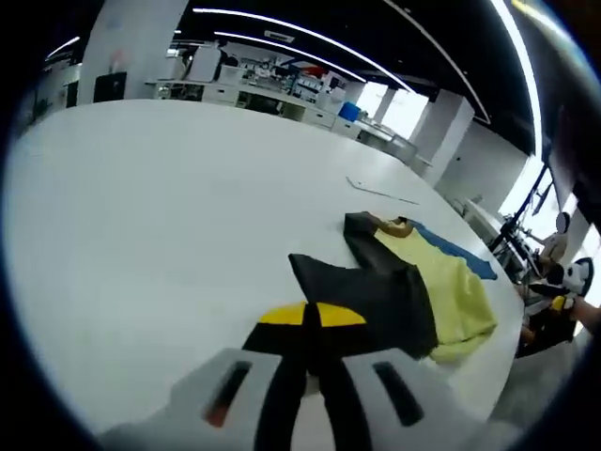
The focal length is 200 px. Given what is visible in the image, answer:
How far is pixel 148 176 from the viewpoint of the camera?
0.230 meters

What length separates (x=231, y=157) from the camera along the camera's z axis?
14.33 inches

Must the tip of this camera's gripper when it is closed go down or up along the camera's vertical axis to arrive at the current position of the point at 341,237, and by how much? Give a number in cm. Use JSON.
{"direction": "up", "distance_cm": 2.8}

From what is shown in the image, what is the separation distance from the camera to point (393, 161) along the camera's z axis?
3.501ft

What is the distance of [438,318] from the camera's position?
21.1 centimetres

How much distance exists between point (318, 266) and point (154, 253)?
0.183m

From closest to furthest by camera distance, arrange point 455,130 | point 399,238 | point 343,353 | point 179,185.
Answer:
point 343,353
point 179,185
point 399,238
point 455,130

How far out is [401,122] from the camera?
4.969 metres

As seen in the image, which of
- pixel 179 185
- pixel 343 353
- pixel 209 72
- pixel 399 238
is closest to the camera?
pixel 343 353

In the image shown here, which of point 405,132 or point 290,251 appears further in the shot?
point 405,132

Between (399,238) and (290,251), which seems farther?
(399,238)

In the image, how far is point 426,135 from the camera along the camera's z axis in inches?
148.26

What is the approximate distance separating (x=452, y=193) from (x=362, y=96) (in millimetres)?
4681

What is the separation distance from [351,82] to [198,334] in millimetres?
8141

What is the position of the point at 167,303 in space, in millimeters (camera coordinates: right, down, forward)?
(-120, 69, 126)

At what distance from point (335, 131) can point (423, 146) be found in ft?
9.489

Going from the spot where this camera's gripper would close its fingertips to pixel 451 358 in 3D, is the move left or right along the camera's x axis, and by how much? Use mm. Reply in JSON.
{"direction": "right", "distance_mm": 178}

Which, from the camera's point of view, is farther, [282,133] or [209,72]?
[209,72]

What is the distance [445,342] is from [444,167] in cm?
506.5

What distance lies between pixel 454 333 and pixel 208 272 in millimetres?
307

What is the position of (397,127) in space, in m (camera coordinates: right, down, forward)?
(2.683, -2.855, 5.093)

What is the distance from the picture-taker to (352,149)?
815 mm

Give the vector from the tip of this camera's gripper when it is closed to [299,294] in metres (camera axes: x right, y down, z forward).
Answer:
(-0.007, 0.022, 0.065)

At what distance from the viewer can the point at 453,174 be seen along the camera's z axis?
13.440ft

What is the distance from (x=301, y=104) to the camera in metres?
2.073

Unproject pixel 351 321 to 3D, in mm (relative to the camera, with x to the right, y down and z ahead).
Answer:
(21, 49, 87)

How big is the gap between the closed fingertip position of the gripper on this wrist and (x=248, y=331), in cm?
6.5
